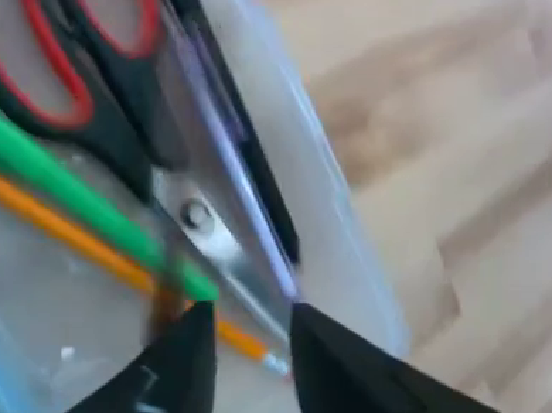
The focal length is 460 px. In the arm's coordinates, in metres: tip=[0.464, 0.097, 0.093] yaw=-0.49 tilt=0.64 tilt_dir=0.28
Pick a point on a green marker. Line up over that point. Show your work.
Green marker: at (26, 144)
Going straight down, the gripper lands at: (131, 303)
Gap right in the picture ≈ -0.044 m
Gap up in the picture ≈ 0.059 m
Picture right, in the arm's axes = (cos(yaw), sin(yaw)) = (cos(-0.49), sin(-0.49)) = (0.882, -0.471)
Picture up, in the arm's axes = (-sin(yaw), cos(yaw)) = (0.471, 0.882)
Move = gap right × picture right + gap up × picture up = -0.044 × (0.882, -0.471) + 0.059 × (0.471, 0.882) = (-0.011, 0.073) m
New position = tip + move = (0.464, 0.097) + (-0.011, 0.073) = (0.453, 0.170) m
Distance to move = √((-0.011)² + 0.073²) = 0.074 m
Lined up to begin with (within 0.02 m)? 0.074 ≥ 0.02, so no
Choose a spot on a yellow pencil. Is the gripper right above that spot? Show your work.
Yellow pencil: at (38, 215)
Going straight down, the gripper lands at: (131, 303)
Gap right in the picture ≈ -0.038 m
Gap up in the picture ≈ 0.034 m
Picture right, in the arm's axes = (cos(yaw), sin(yaw)) = (cos(-0.49), sin(-0.49)) = (0.882, -0.471)
Picture up, in the arm's axes = (-sin(yaw), cos(yaw)) = (0.471, 0.882)
Move = gap right × picture right + gap up × picture up = -0.038 × (0.882, -0.471) + 0.034 × (0.471, 0.882) = (-0.018, 0.048) m
New position = tip + move = (0.464, 0.097) + (-0.018, 0.048) = (0.446, 0.145) m
Distance to move = √((-0.018)² + 0.048²) = 0.051 m
Lined up (within 0.02 m)? 0.051 ≥ 0.02, so no
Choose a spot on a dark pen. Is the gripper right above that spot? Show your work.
Dark pen: at (266, 194)
Going straight down, the gripper lands at: (131, 303)
Gap right in the picture ≈ 0.058 m
Gap up in the picture ≈ 0.049 m
Picture right, in the arm's axes = (cos(yaw), sin(yaw)) = (cos(-0.49), sin(-0.49)) = (0.882, -0.471)
Picture up, in the arm's axes = (-sin(yaw), cos(yaw)) = (0.471, 0.882)
Move = gap right × picture right + gap up × picture up = 0.058 × (0.882, -0.471) + 0.049 × (0.471, 0.882) = (0.074, 0.016) m
New position = tip + move = (0.464, 0.097) + (0.074, 0.016) = (0.538, 0.113) m
Distance to move = √(0.074² + 0.016²) = 0.076 m
Lined up (within 0.02 m)? 0.076 ≥ 0.02, so no
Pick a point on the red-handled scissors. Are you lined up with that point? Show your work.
Red-handled scissors: at (64, 77)
Going straight down, the gripper lands at: (131, 303)
Gap right in the picture ≈ -0.031 m
Gap up in the picture ≈ 0.089 m
Picture right, in the arm's axes = (cos(yaw), sin(yaw)) = (cos(-0.49), sin(-0.49)) = (0.882, -0.471)
Picture up, in the arm's axes = (-sin(yaw), cos(yaw)) = (0.471, 0.882)
Move = gap right × picture right + gap up × picture up = -0.031 × (0.882, -0.471) + 0.089 × (0.471, 0.882) = (0.015, 0.093) m
New position = tip + move = (0.464, 0.097) + (0.015, 0.093) = (0.479, 0.190) m
Distance to move = √(0.015² + 0.093²) = 0.094 m
Lined up (within 0.02 m)? 0.094 ≥ 0.02, so no
